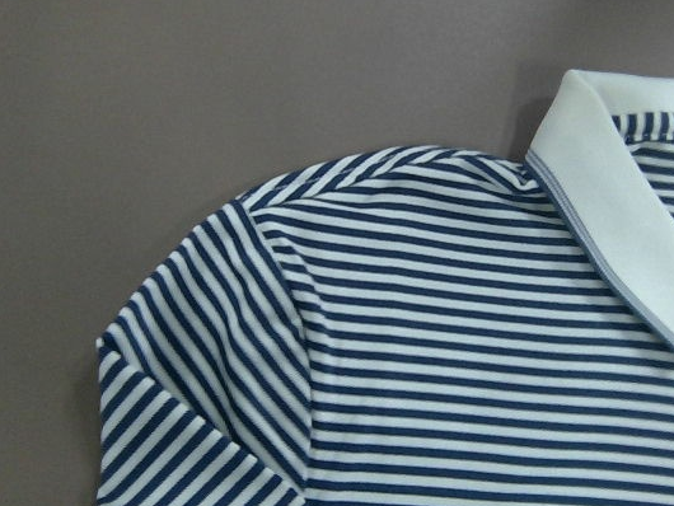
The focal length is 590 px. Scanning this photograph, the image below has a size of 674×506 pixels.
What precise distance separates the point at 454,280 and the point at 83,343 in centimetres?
13.2

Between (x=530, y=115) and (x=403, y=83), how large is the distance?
55mm

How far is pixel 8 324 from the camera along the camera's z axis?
0.194 m

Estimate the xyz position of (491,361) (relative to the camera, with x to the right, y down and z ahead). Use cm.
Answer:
(5.6, 4.0, 21.5)

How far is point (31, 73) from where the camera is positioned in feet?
0.697

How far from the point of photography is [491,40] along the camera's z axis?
24.6 cm

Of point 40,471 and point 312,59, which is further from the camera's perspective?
point 312,59

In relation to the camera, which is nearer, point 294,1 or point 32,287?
point 32,287

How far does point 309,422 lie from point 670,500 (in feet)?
0.445

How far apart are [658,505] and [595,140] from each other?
136 millimetres

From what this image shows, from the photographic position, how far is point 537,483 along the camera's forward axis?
0.672ft

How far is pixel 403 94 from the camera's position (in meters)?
0.235

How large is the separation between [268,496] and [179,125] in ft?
0.433

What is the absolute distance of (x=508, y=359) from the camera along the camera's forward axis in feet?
0.710

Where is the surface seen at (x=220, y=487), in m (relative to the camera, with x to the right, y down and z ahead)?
(-0.036, 0.073, 0.184)

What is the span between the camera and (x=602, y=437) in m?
0.214

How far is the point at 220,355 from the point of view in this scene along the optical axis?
19.6cm

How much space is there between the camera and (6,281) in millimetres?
197

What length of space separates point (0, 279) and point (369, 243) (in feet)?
0.411

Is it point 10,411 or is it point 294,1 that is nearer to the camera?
point 10,411

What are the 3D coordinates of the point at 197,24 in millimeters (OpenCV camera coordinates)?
(-53, -87, 226)
